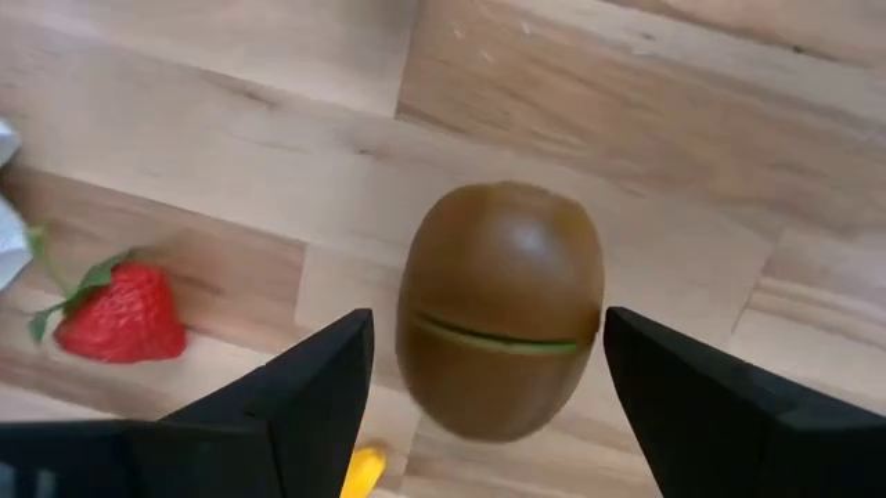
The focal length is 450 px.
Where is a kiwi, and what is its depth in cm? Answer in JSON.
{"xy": [501, 307], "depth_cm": 9.7}
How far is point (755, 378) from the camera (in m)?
0.068
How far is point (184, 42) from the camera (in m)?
0.129
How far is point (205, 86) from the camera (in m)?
0.132
